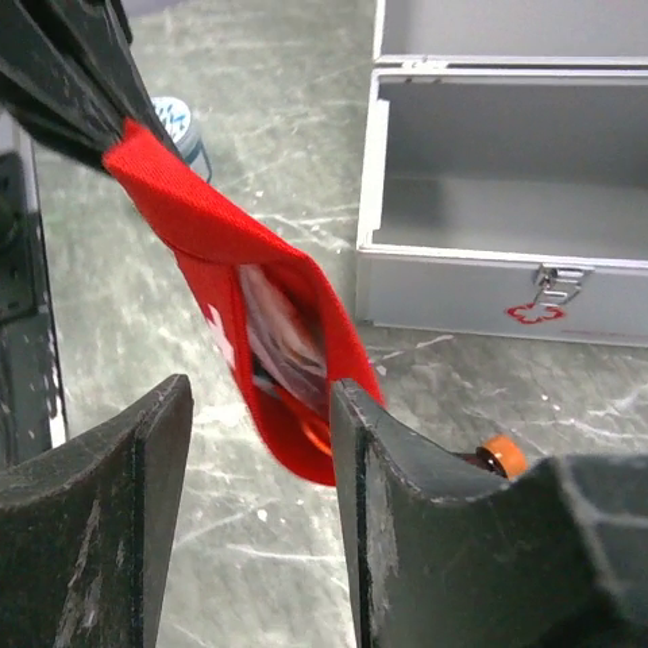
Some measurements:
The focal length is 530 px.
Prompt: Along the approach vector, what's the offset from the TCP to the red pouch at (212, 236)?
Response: 39mm

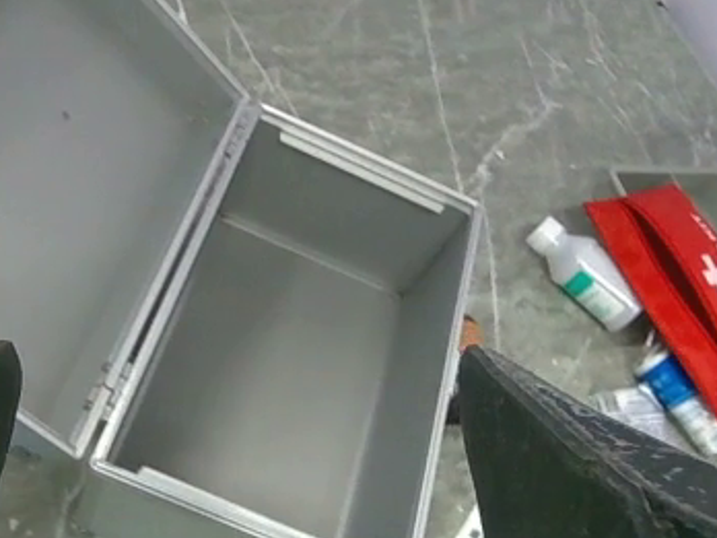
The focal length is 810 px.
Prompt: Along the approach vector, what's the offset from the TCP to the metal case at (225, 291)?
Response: 264mm

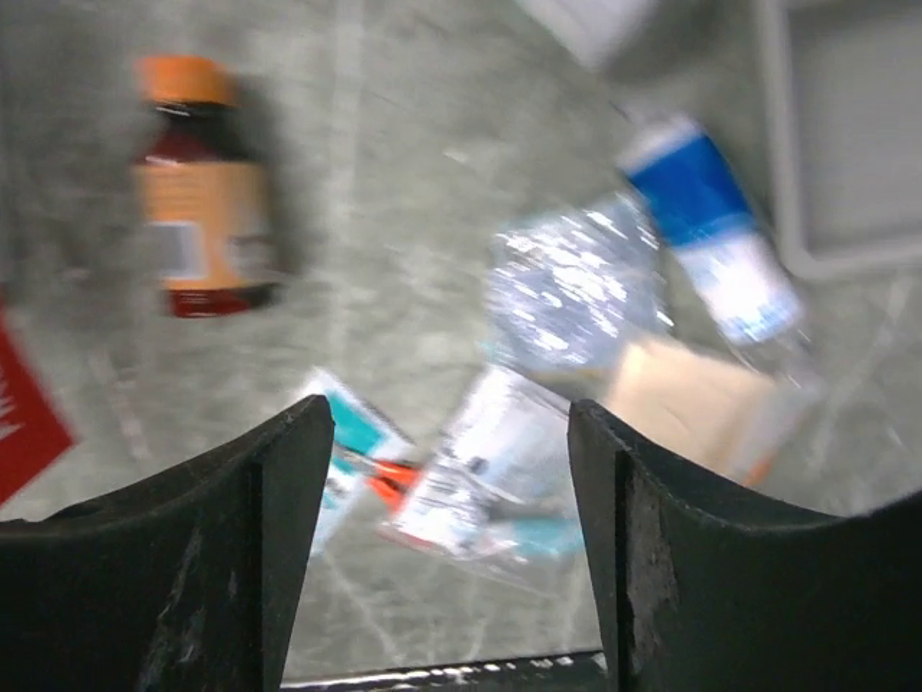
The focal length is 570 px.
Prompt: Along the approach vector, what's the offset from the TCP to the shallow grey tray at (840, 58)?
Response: 121mm

